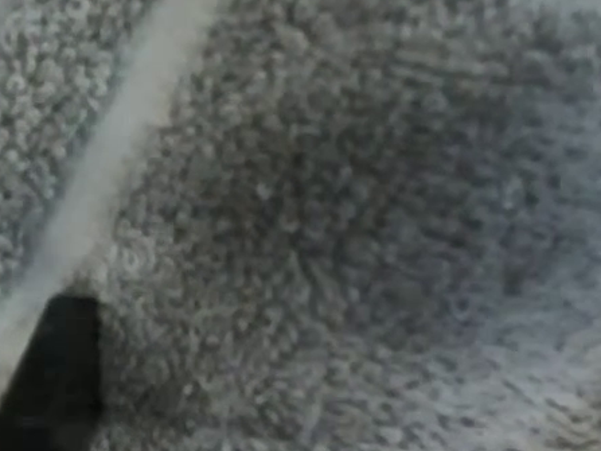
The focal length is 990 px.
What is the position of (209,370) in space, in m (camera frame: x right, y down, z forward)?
(-0.015, 0.024, 0.160)

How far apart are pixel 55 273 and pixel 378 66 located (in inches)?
2.38

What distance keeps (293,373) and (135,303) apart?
1.10 inches

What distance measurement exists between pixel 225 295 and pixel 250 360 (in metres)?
0.012

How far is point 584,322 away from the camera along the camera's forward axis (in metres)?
0.158

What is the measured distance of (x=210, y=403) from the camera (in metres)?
0.161

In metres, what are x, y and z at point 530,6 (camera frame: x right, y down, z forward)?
(0.032, -0.031, 0.143)

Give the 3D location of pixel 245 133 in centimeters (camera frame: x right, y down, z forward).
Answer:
(-0.9, -1.4, 15.0)

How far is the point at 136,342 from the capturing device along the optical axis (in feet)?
0.522

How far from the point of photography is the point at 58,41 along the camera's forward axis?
0.148m

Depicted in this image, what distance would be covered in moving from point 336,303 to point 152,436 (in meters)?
0.038

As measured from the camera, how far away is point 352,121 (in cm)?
14.9

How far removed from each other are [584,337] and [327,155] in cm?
4.9

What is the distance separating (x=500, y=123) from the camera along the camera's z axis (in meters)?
0.148

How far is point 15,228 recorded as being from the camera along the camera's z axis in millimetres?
155

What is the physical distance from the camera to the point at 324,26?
14.5 cm

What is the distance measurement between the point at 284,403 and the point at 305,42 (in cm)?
5.8

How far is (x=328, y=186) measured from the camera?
15.2 centimetres
